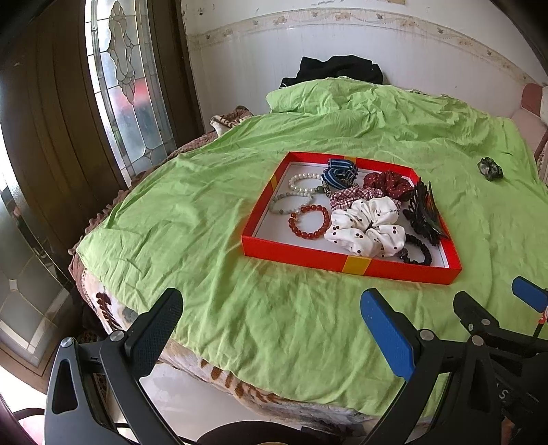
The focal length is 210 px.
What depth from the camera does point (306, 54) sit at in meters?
0.734

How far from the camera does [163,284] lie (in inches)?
8.76

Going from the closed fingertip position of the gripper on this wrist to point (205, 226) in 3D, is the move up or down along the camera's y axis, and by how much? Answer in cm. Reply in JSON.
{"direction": "up", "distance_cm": 3.8}

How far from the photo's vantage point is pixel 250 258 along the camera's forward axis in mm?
239

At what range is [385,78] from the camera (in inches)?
26.54

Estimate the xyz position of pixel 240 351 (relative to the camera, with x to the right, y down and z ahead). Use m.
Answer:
(-0.029, 0.112, 0.170)

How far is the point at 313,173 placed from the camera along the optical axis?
38.5 centimetres

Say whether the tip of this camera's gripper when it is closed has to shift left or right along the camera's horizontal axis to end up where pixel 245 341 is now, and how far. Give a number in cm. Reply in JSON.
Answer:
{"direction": "left", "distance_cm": 2.4}

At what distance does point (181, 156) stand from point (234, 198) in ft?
0.891

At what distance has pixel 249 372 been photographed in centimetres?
16.1

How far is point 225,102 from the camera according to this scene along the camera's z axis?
1.046m

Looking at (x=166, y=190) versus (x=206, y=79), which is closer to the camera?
(x=166, y=190)

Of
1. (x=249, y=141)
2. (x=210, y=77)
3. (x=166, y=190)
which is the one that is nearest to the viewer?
(x=166, y=190)

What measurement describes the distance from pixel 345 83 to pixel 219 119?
47.2 cm

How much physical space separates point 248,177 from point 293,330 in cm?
29.3

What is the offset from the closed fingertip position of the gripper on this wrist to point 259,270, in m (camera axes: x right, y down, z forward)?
(-0.014, 0.010, 0.094)

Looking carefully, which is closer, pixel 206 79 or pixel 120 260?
pixel 120 260

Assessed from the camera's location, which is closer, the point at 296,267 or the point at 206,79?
the point at 296,267

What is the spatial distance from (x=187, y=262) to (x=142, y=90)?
94.5 centimetres

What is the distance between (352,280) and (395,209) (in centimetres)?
9.3

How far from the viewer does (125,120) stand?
0.663 meters

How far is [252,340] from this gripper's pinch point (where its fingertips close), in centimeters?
8.3

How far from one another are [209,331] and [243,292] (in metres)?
0.053

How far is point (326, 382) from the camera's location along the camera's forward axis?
5.64 inches

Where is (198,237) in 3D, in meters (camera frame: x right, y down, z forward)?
(-0.098, 0.011, 0.269)

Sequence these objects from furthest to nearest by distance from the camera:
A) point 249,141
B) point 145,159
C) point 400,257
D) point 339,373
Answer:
point 145,159
point 249,141
point 400,257
point 339,373

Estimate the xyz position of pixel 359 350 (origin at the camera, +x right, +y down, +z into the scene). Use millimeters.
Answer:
(77, 108, 154)
